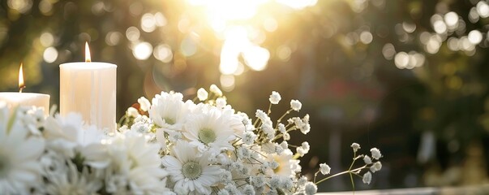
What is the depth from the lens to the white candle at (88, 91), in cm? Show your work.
Edges: (87, 42), (87, 123)
Physical size parallel to the image plane ≈ 8.7 cm
Size in the image = 123 − 42 = 81 px
Focal length ≈ 980 px
Distance from the camera = focal length × physical size / size in the image = 980 × 8.7 / 81 = 105.3 cm
